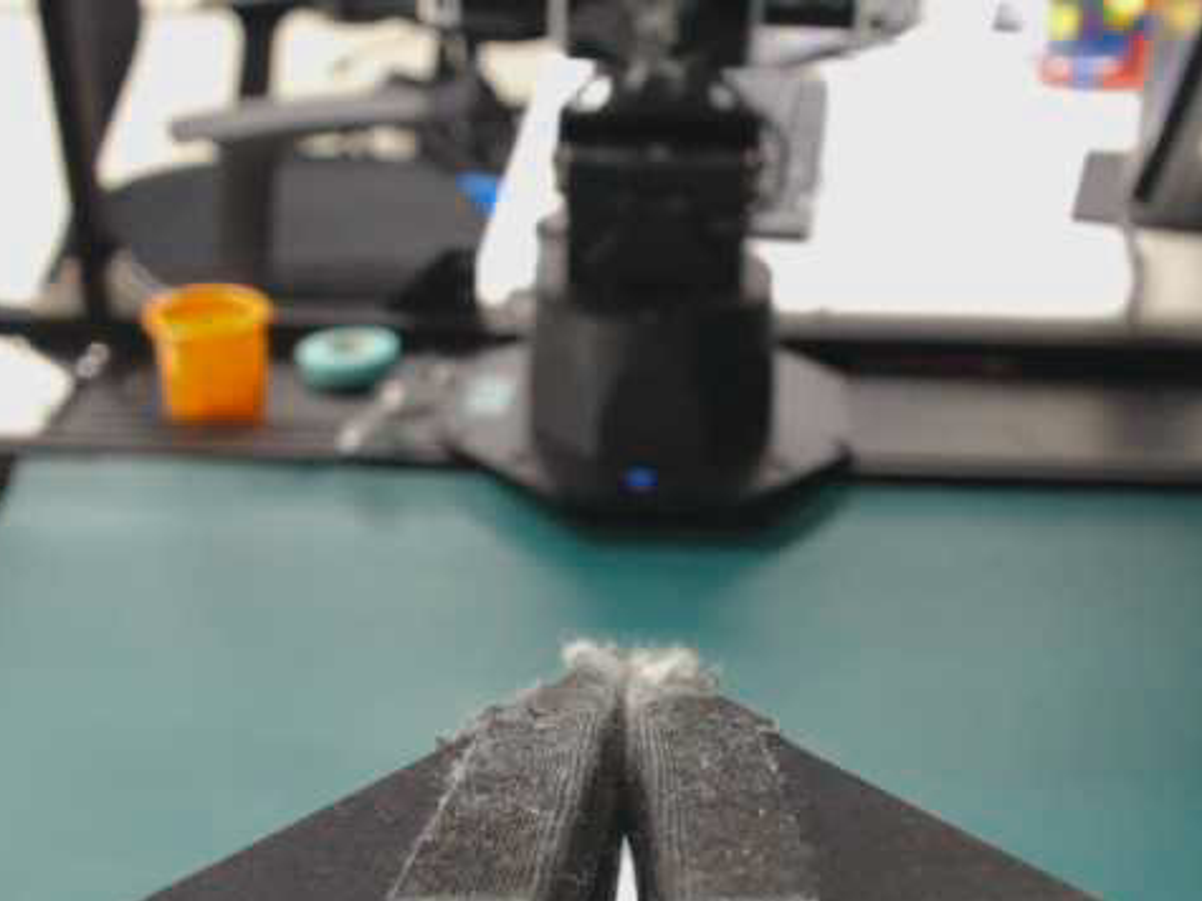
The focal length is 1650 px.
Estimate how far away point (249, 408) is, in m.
0.925
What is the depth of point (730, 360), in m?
0.806
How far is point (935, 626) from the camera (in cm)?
73.8
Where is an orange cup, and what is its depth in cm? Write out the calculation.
Pixel: (211, 330)
Endpoints: (207, 284), (207, 421)
Apparent size = 421 - 284 = 137 px
Physical size ≈ 8.0 cm
Distance = focal length * physical size / apparent size = 1650 * 8.0 / 137 = 96.4 cm
